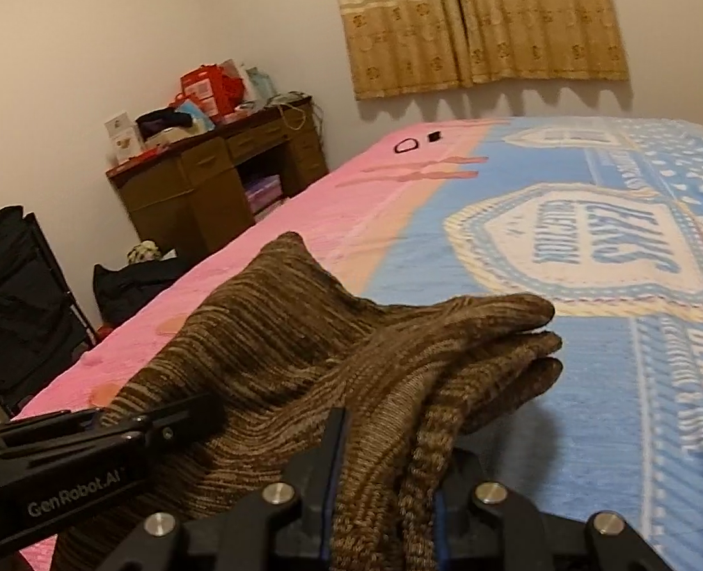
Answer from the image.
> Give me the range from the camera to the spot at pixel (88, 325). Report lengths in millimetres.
1424 mm
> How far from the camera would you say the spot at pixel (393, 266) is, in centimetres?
41.1 cm
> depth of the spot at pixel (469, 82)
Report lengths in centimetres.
177.2 cm
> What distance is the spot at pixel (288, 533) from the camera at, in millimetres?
64 mm
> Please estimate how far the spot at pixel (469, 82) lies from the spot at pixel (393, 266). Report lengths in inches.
70.7 in
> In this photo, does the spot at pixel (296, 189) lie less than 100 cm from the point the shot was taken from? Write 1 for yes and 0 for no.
0
